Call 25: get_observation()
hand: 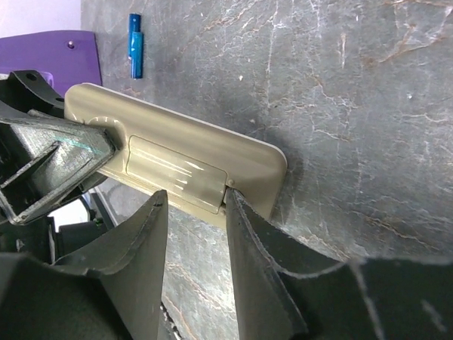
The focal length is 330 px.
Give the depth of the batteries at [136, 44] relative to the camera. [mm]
309
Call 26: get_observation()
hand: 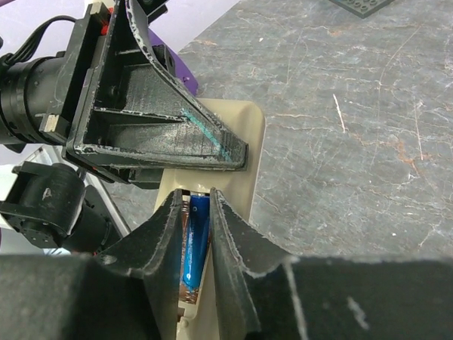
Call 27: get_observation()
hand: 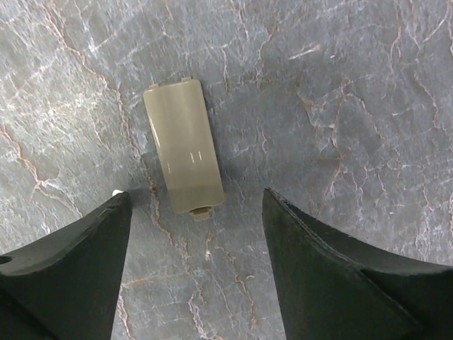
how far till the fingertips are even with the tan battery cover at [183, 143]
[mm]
11
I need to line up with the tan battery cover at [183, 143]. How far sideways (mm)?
left: 5
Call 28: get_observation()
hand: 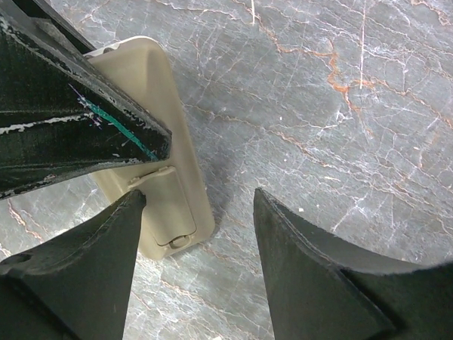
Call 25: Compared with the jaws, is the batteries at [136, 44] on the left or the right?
left
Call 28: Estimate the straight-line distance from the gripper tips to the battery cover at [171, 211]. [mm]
25
